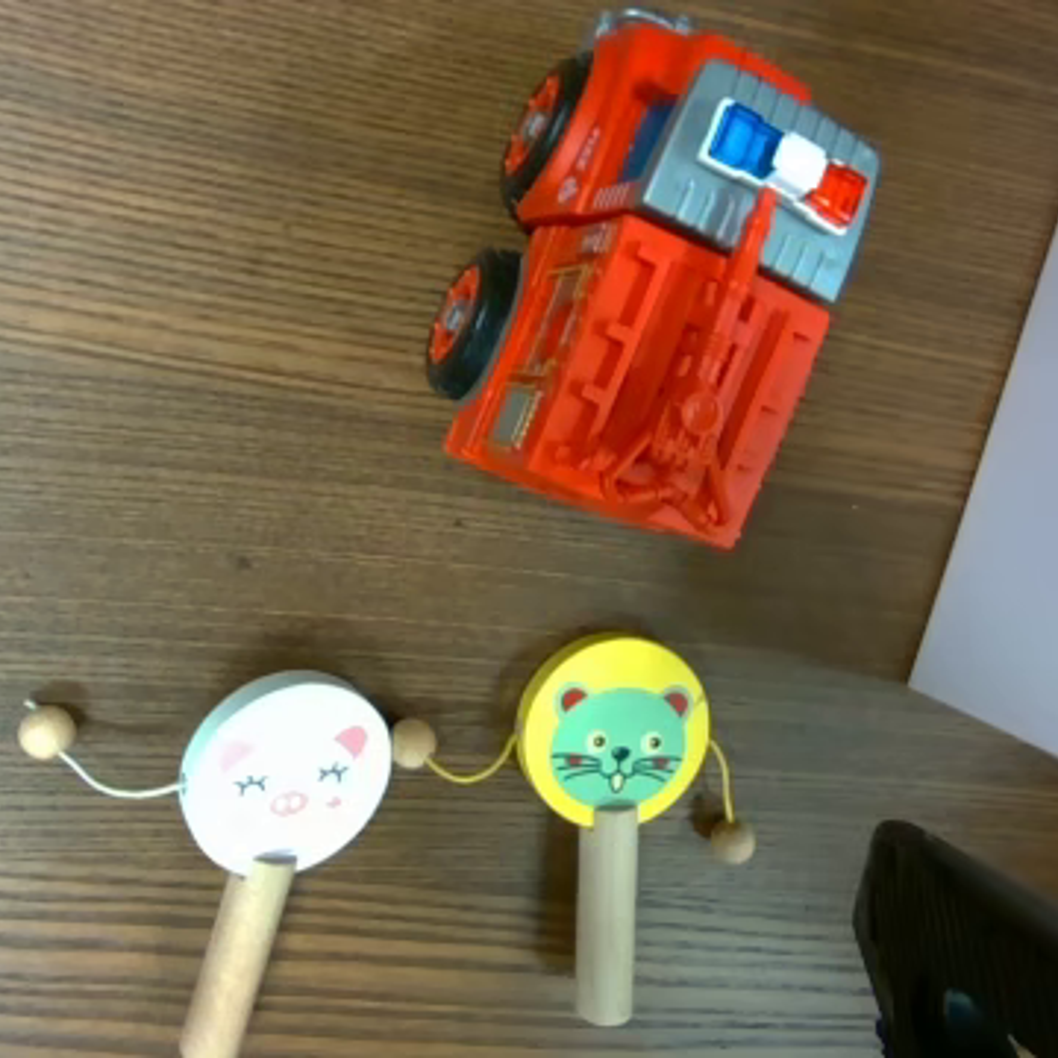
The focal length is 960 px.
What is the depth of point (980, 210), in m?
0.242
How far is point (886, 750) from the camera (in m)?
0.267
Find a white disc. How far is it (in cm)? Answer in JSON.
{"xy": [292, 747], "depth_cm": 21.3}
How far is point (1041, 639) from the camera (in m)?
0.224
